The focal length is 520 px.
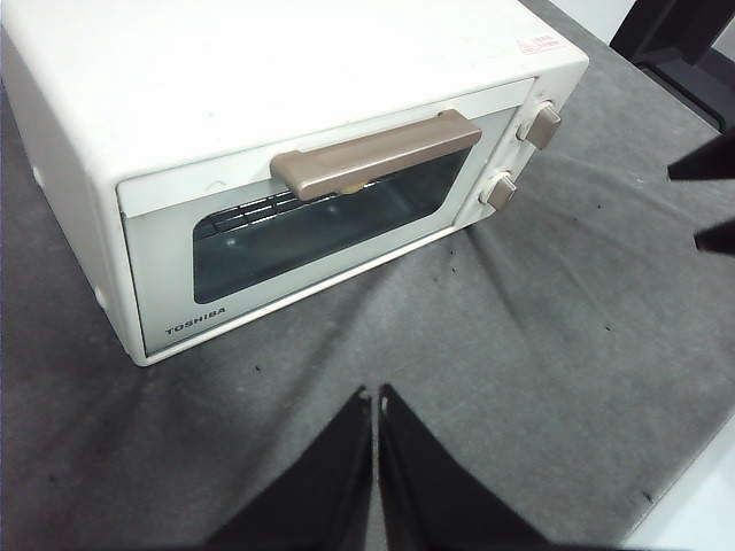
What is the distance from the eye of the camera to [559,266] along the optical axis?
22.06 inches

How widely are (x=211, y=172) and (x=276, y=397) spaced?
20.0 cm

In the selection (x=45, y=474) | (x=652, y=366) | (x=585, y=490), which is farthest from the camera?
(x=652, y=366)

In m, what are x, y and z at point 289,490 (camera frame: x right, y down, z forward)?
(-0.013, 0.032, 0.079)

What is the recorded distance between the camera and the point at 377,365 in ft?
1.41

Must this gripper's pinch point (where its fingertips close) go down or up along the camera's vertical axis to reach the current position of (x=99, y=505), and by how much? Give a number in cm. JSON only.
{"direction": "down", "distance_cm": 11.1}

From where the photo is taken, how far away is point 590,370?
0.48 metres

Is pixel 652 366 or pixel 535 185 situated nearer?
pixel 652 366

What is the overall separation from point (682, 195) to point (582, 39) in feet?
1.30

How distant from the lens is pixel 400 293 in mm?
482

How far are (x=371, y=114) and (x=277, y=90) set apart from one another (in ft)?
0.17

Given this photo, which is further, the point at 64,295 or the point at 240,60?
the point at 64,295

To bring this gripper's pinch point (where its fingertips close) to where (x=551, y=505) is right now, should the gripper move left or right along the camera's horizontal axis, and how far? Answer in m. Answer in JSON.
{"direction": "right", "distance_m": 0.132}

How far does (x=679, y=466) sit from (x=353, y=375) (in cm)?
29.0

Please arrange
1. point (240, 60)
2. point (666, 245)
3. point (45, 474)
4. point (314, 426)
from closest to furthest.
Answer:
1. point (240, 60)
2. point (45, 474)
3. point (314, 426)
4. point (666, 245)

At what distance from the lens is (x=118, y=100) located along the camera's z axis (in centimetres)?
24.2

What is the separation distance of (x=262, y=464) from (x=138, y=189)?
8.37 inches

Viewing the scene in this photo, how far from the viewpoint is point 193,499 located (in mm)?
336

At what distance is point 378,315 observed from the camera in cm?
46.0

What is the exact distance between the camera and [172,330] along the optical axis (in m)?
0.34

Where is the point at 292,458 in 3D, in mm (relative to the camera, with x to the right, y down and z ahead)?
(-59, 128, 367)

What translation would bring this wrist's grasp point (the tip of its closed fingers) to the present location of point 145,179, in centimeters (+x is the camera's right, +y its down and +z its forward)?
(-10.2, -7.2, 10.6)

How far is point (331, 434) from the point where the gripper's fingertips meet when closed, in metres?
0.03

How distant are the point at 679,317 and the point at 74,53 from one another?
1.909 ft

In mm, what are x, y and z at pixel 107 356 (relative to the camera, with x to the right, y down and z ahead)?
(-194, 58, 378)

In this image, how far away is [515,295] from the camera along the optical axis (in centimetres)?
51.8

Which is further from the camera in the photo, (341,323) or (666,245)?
(666,245)
